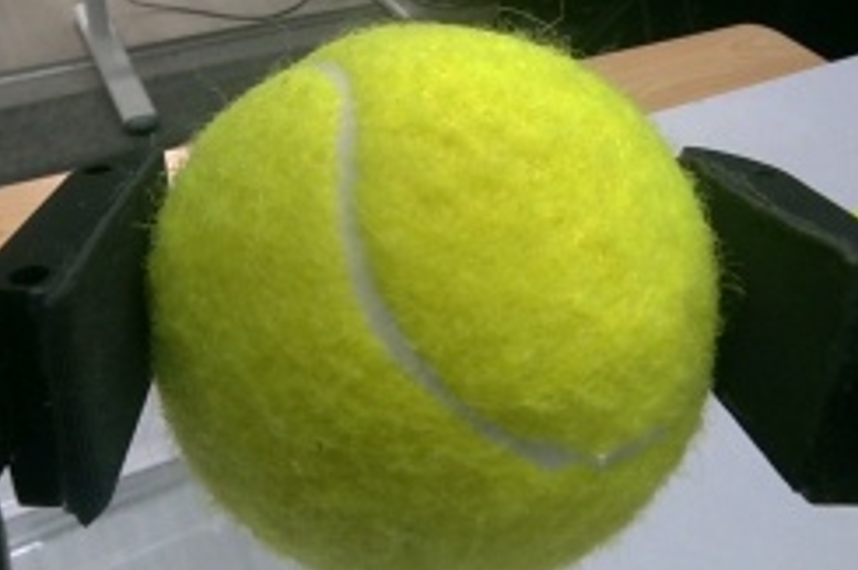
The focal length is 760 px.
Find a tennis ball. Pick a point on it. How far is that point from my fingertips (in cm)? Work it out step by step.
Where the fingertips would meet: pixel (404, 233), depth: about 10.8 cm
Tennis ball: pixel (436, 257), depth: about 7.5 cm
Forward = object depth - fingertip depth = 7.5 - 10.8 = -3.3 cm
Right of the fingertips: about 0.2 cm
Down from the fingertips: about 0.4 cm
Distance = sqrt(forward^2 + right^2 + down^2) = sqrt((-3.3)^2 + 0.2^2 + 0.4^2) = 3.3 cm
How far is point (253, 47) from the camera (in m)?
1.886
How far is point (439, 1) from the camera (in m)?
2.099
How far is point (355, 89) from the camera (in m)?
0.082
